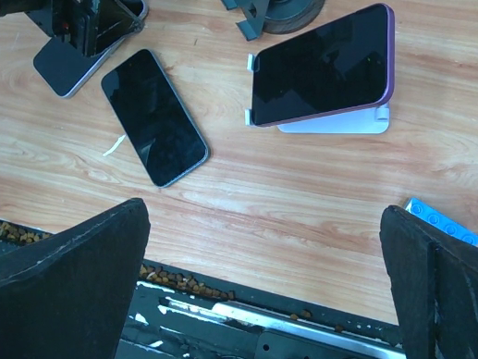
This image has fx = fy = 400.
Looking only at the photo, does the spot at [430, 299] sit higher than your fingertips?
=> no
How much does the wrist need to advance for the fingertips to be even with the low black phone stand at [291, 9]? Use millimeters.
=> 298
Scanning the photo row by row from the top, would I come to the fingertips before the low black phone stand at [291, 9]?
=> no
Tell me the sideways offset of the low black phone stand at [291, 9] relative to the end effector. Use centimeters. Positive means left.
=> -1.9
